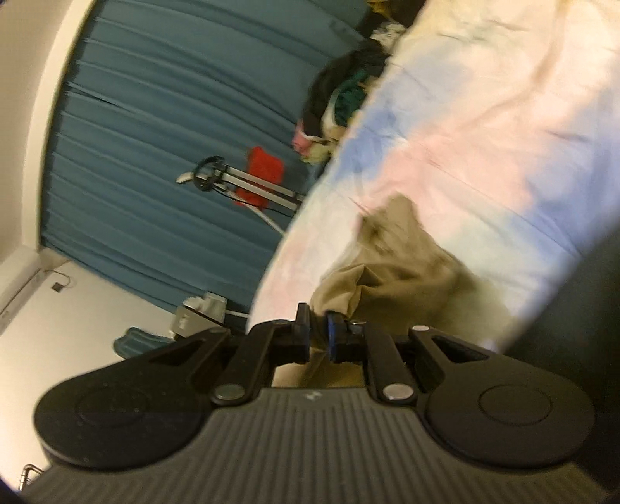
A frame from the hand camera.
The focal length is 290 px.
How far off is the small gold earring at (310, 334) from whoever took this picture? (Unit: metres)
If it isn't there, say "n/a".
n/a

What's the distance to the red cloth from the camera position? (Unit: metres)
If it isn't there, say "n/a".
1.44 meters.

